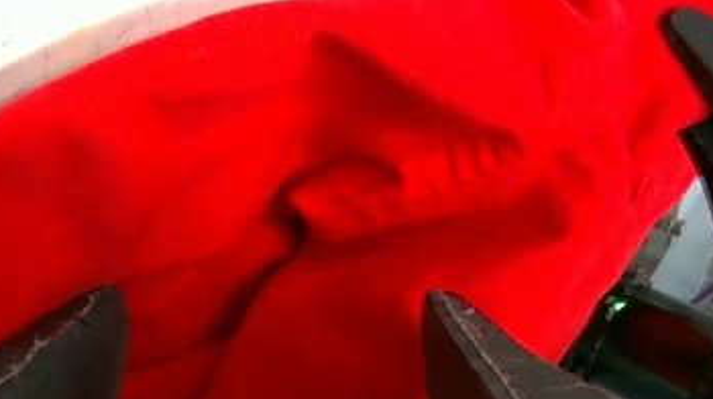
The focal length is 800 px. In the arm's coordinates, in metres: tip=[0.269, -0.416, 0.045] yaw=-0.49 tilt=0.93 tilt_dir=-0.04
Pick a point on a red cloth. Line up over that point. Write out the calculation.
Red cloth: at (278, 169)
Where the gripper would land: (214, 280)
Gap right in the image ≈ 0.014 m
Gap up in the image ≈ 0.020 m
Image right, in the arm's axes = (cos(yaw), sin(yaw)) = (cos(-0.49), sin(-0.49)) = (0.882, -0.471)
Image up, in the arm's axes = (-sin(yaw), cos(yaw)) = (0.471, 0.882)
Move = gap right × image right + gap up × image up = 0.014 × (0.882, -0.471) + 0.020 × (0.471, 0.882) = (0.022, 0.011) m
New position = tip + move = (0.269, -0.416) + (0.022, 0.011) = (0.291, -0.405) m
Distance to move = √(0.022² + 0.011²) = 0.025 m
Lined up before the move (within 0.02 m)? 0.025 ≥ 0.02, so no
